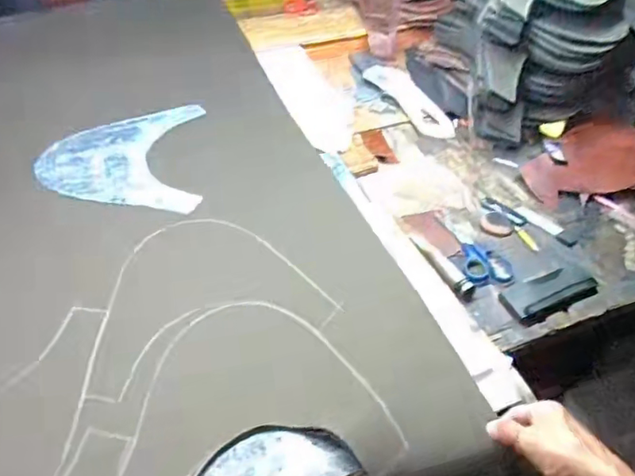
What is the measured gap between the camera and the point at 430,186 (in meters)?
0.98

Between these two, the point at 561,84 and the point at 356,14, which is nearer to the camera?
the point at 561,84

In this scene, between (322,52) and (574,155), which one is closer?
(574,155)

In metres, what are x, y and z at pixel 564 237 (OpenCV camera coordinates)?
(0.401, -0.001, 0.879)

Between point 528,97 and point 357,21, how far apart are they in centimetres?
49.4

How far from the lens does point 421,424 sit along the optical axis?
69.0 centimetres

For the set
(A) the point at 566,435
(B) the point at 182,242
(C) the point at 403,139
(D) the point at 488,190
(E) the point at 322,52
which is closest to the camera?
(A) the point at 566,435

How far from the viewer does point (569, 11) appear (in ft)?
3.20

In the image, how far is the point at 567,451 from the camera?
470mm

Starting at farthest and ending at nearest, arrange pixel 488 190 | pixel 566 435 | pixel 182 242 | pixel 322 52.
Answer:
pixel 322 52, pixel 488 190, pixel 182 242, pixel 566 435

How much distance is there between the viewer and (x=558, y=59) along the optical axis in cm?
102.8

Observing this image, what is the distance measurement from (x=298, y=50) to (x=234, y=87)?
19.4 centimetres

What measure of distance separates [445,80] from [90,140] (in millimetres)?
735

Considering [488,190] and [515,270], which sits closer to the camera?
[515,270]

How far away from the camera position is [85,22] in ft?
3.80

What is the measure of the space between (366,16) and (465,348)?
99.9 centimetres

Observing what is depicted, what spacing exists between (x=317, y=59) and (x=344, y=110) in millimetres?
198

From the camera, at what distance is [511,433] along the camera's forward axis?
52.0 centimetres

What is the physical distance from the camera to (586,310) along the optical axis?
759mm

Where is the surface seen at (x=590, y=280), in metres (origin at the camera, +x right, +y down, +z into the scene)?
(0.399, 0.062, 0.793)

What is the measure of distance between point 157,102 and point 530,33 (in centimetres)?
77.3

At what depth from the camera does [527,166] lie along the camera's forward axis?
1.03 meters

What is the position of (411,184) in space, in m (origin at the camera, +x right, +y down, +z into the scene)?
(0.168, -0.095, 0.982)
